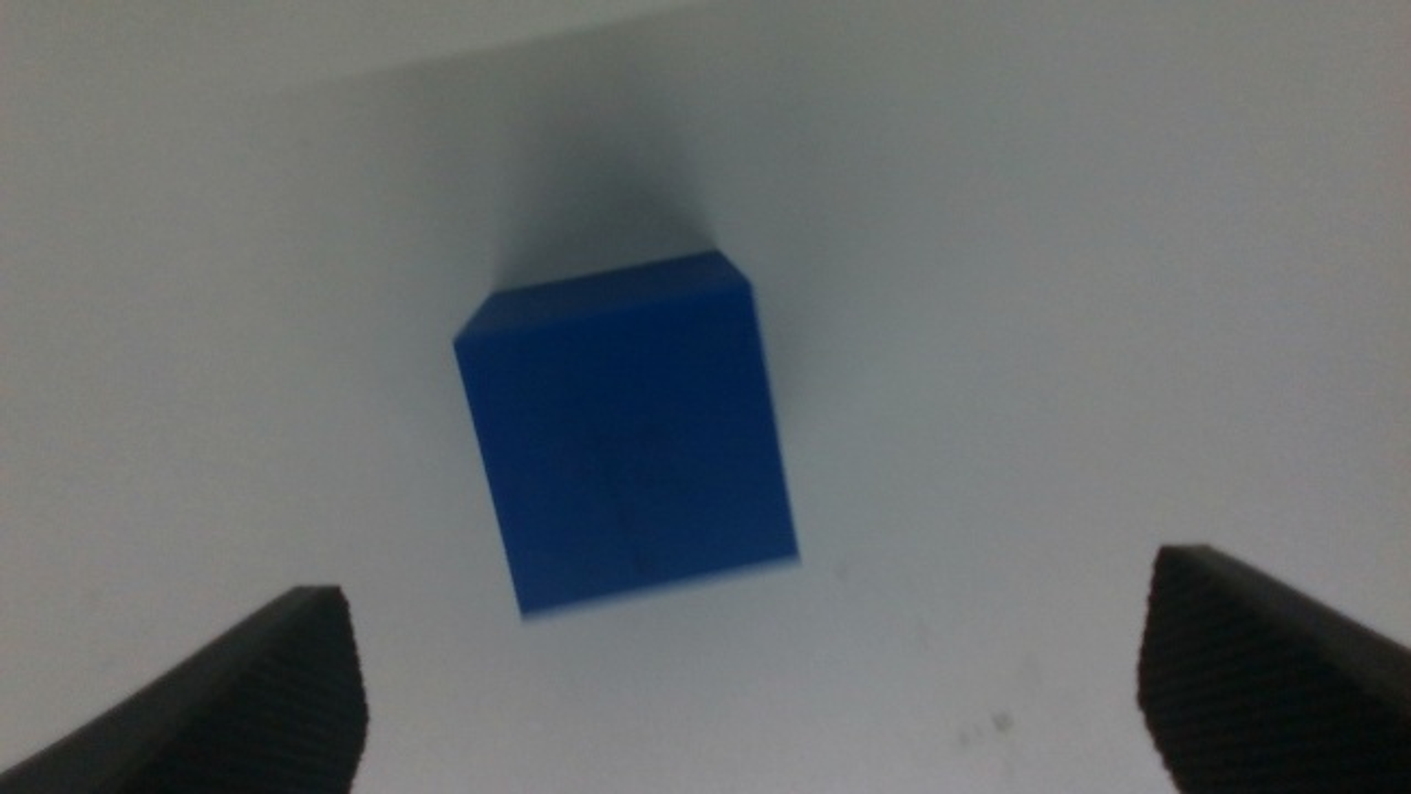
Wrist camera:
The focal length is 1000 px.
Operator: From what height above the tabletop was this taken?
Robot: 21.5 cm
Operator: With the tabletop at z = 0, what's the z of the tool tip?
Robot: 10.9 cm
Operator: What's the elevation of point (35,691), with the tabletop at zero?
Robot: 0.0 cm
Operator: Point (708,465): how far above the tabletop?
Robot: 5.5 cm
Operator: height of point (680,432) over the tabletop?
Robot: 5.6 cm
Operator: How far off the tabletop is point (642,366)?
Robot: 5.3 cm
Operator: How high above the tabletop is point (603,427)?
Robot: 5.7 cm
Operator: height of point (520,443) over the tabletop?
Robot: 5.7 cm
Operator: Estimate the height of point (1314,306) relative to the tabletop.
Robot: 0.0 cm
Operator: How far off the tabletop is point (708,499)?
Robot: 5.6 cm
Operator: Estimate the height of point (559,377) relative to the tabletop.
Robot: 5.6 cm
